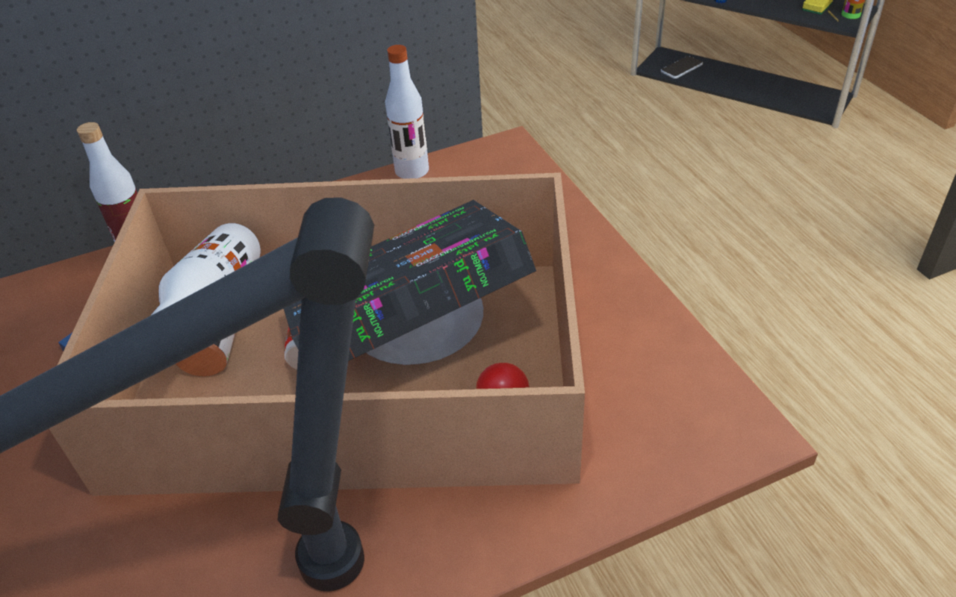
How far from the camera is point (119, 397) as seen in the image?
113.1cm

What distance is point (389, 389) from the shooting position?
1.165m

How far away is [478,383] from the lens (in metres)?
1.101

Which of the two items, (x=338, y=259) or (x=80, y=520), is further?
(x=80, y=520)

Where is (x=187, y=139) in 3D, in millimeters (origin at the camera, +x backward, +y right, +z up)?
(-1597, -535, 294)

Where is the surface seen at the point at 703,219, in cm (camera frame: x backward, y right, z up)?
(-247.2, 64.2, 22.4)

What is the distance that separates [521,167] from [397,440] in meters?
0.680

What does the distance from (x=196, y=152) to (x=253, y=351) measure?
565 mm

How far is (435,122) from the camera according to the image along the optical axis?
180.2 centimetres

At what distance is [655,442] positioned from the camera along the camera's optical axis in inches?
42.73

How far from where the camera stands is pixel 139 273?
1.205 m

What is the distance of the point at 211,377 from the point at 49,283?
368 mm

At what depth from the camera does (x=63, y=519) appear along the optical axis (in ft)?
3.441

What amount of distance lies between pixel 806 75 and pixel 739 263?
1.046 metres

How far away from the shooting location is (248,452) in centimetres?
100.7

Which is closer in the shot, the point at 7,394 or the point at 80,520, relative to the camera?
the point at 7,394

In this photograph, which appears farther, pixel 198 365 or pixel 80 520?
pixel 198 365
